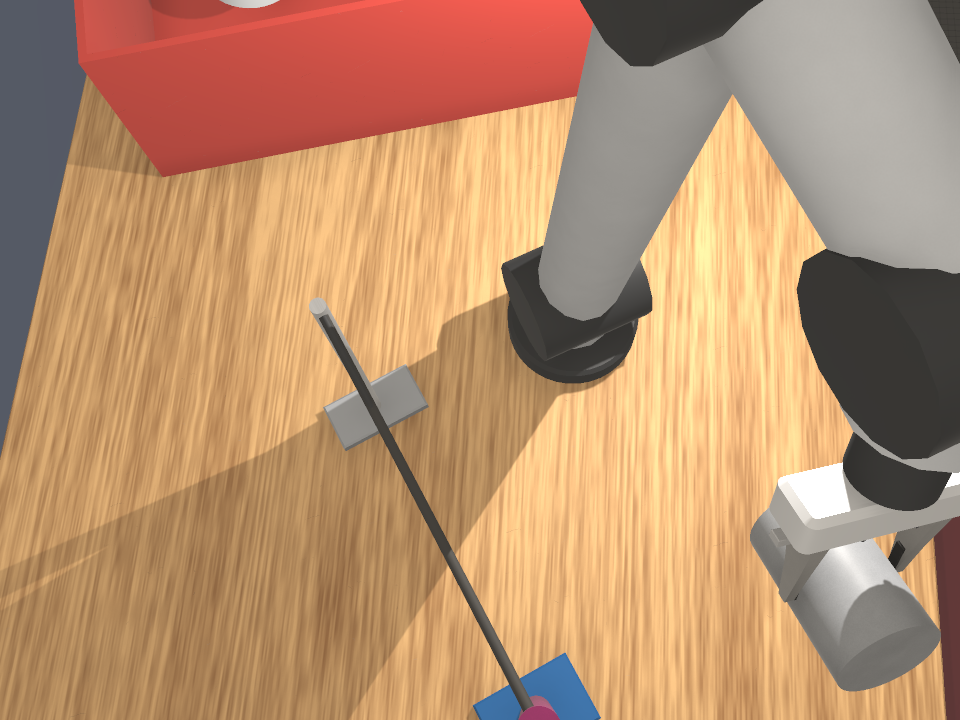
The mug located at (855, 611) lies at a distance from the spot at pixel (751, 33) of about 34.1 cm.
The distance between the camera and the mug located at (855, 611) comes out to 55.0 cm.
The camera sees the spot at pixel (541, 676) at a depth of 92.0 cm.
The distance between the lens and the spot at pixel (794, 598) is 58.1 cm.
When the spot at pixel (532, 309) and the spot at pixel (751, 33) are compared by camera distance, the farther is the spot at pixel (532, 309).
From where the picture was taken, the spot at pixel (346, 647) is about 95.1 cm away.
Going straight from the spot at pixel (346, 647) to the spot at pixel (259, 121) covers 55.9 cm.
